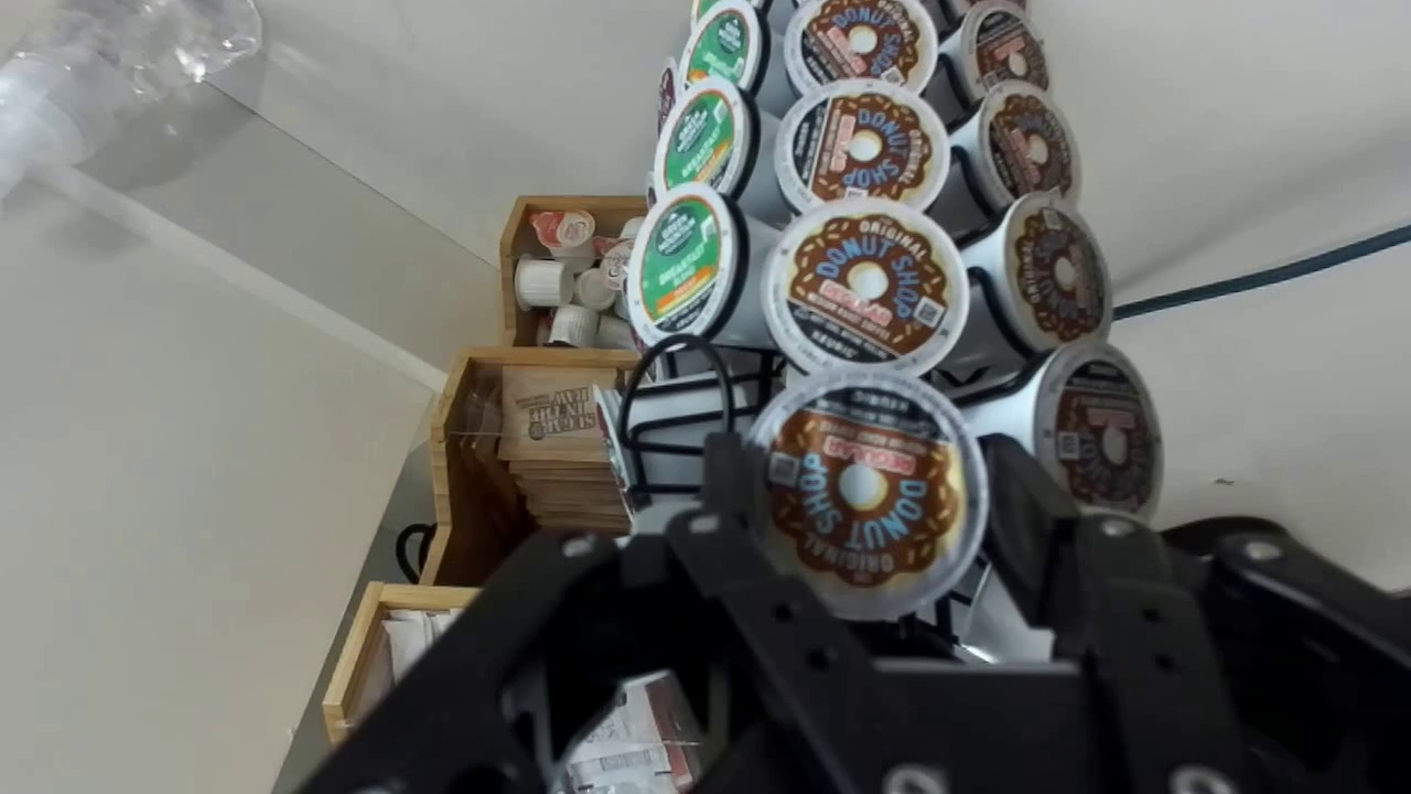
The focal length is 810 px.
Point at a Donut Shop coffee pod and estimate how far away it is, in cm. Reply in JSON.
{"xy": [863, 523], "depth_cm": 16.2}
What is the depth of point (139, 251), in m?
0.439
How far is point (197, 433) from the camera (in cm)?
42.6
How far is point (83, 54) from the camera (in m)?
0.372
